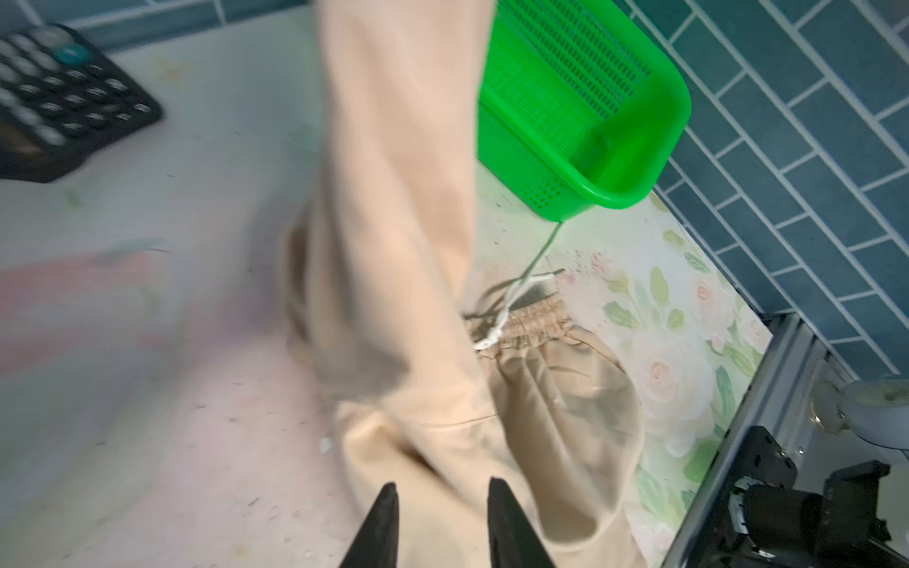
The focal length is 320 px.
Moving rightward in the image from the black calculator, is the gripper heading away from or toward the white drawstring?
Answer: Toward
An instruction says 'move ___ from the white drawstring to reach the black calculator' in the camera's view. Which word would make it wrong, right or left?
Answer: Right
